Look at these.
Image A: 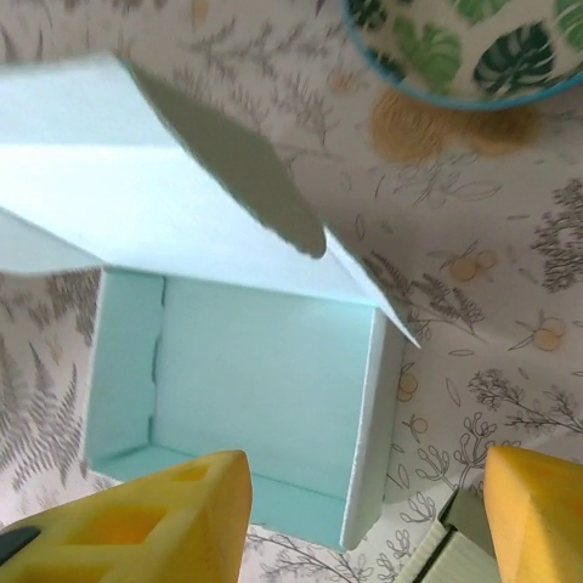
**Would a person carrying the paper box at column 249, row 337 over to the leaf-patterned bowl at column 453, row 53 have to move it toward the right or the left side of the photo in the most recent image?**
right

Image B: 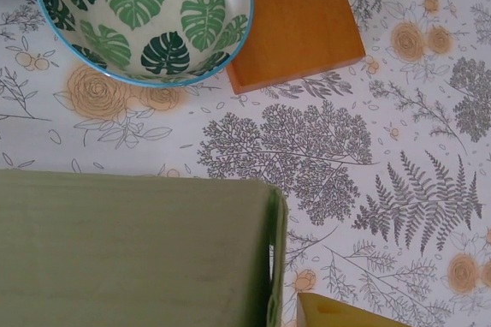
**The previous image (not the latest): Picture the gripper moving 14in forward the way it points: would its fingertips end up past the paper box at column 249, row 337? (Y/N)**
Y

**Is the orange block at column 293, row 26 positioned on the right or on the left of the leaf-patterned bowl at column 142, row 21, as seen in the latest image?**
right

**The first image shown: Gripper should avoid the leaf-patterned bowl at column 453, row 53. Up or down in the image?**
down

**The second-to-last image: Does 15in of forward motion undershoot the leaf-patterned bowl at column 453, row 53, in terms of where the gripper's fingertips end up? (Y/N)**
N

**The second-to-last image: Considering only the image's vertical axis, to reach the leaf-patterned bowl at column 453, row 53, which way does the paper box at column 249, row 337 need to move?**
up

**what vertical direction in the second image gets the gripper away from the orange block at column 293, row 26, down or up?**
down

